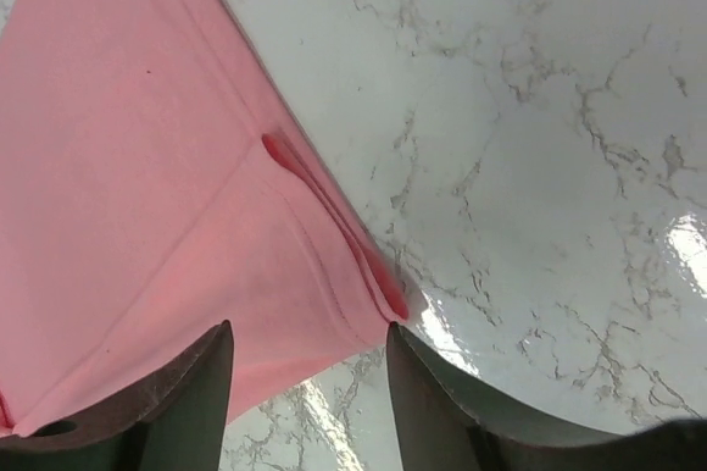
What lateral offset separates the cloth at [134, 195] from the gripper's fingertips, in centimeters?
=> 11.0 cm to the left.
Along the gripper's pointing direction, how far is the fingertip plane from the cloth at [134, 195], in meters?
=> 0.148 m.
